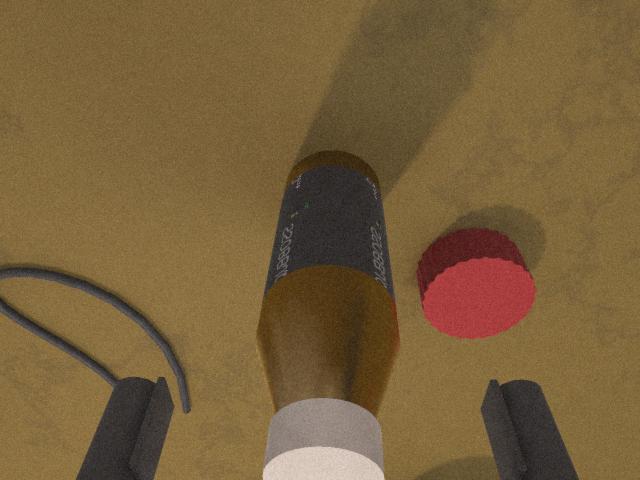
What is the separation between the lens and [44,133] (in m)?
0.217

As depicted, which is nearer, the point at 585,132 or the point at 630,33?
the point at 630,33

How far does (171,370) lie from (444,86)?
0.239 m

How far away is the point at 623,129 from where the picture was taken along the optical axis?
206 millimetres

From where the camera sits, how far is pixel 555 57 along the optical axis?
0.190 m

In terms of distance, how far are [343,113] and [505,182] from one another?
83mm

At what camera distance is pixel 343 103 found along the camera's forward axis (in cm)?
20.4

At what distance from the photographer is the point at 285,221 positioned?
0.184 meters

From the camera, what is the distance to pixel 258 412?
33.6 centimetres

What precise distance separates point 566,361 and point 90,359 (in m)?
0.297

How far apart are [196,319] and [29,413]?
0.170 metres

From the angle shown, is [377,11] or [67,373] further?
[67,373]

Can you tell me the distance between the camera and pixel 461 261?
221 mm

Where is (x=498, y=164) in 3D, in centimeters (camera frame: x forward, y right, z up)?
(21.8, 8.1, 3.4)

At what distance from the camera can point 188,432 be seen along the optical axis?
354mm

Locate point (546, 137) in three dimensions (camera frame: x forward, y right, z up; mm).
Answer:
(209, 99, 45)
